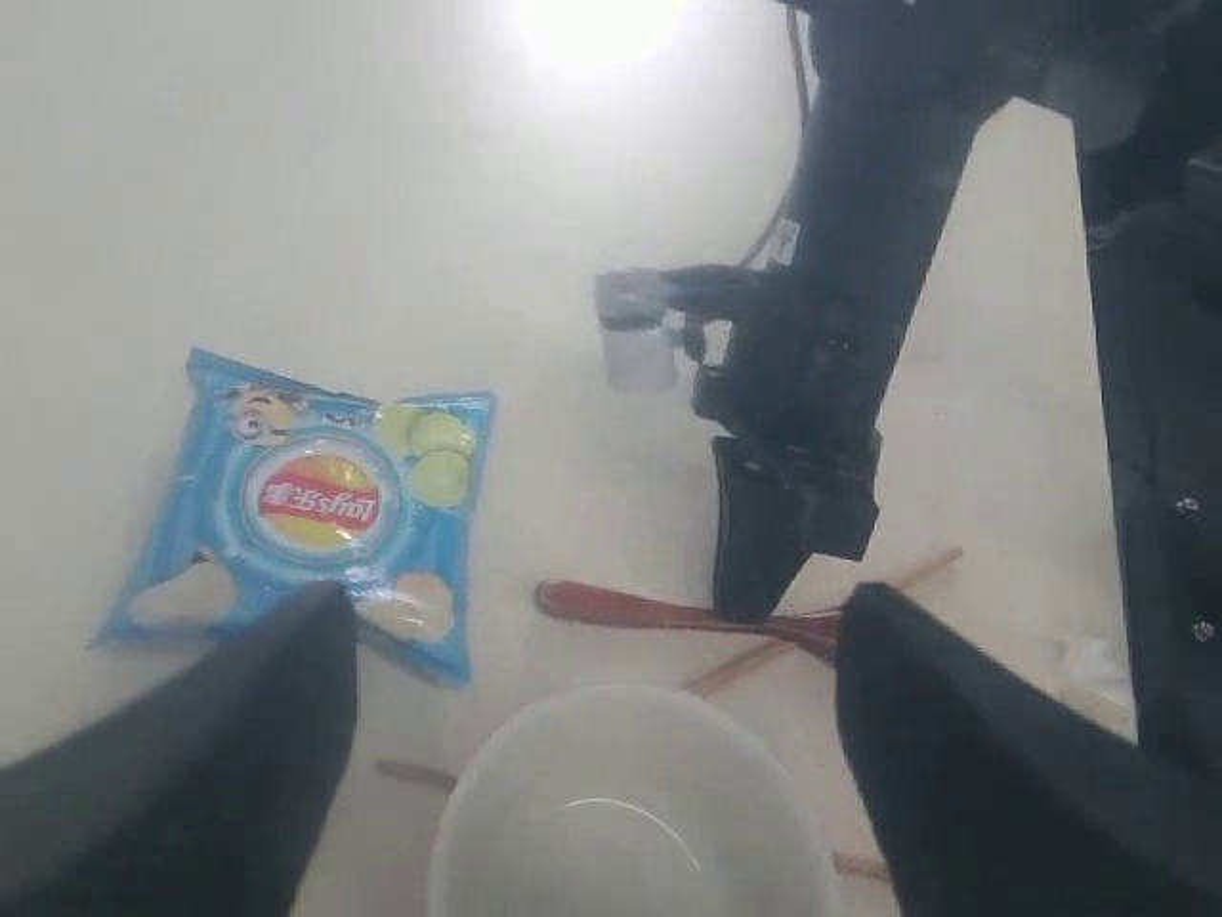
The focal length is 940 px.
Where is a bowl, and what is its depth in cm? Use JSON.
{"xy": [617, 801], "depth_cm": 33.4}
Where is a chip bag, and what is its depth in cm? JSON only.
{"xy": [302, 482], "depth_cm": 34.7}
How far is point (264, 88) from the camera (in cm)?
51.9
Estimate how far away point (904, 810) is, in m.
0.100
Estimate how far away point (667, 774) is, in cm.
33.2
